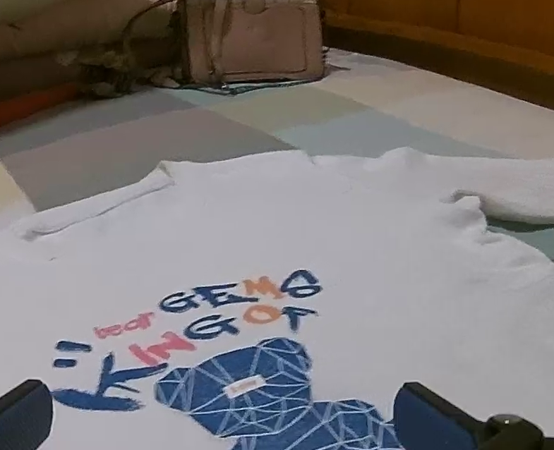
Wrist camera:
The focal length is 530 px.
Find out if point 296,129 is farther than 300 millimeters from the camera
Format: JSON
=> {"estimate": true}
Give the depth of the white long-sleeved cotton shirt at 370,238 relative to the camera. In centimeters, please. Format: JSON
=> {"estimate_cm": 32.9}
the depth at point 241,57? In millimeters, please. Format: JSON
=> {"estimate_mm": 711}
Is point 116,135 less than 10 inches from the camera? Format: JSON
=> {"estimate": false}
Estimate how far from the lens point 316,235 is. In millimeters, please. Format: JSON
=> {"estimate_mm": 328}
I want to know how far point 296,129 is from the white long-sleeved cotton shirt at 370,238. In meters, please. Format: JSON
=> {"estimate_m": 0.239}
